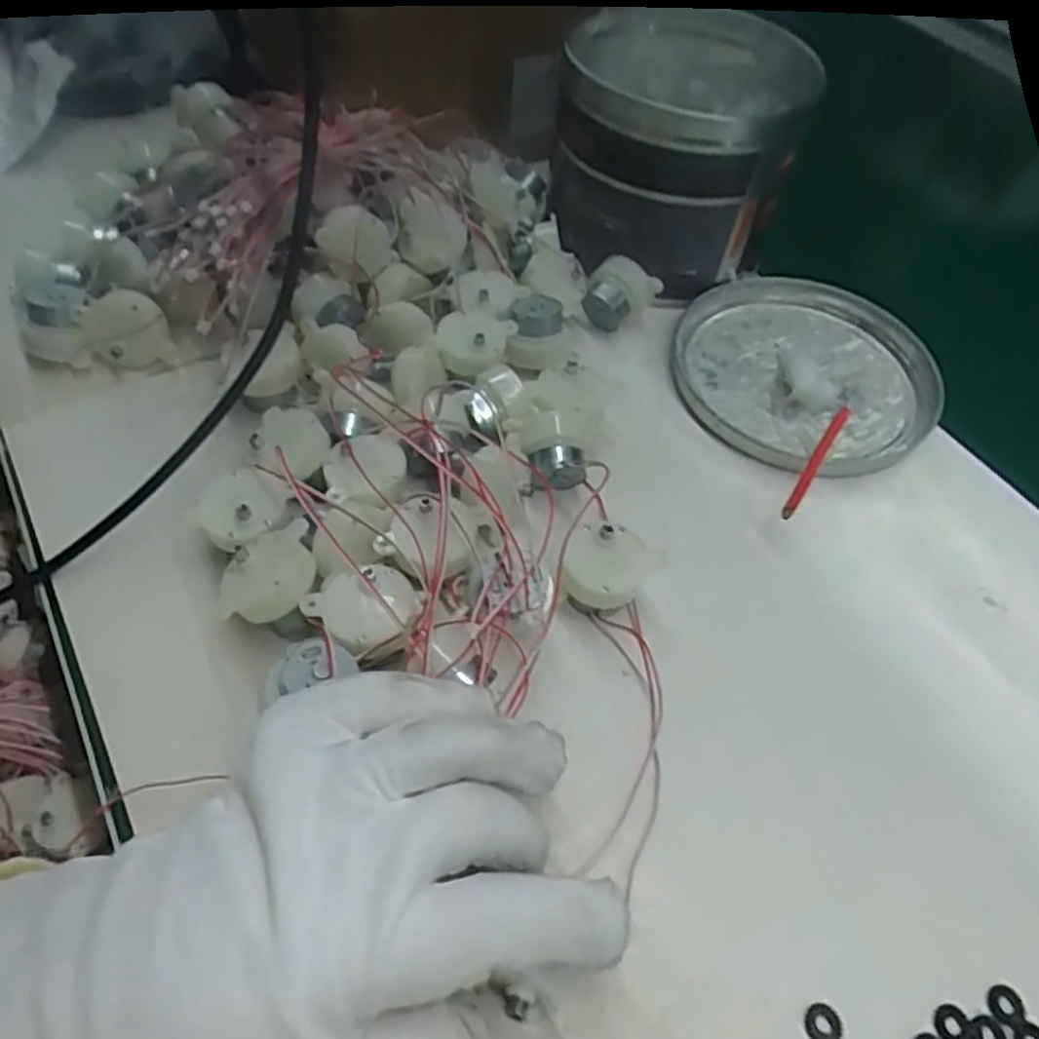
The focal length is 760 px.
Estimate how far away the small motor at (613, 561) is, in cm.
29.1
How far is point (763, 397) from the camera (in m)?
0.38
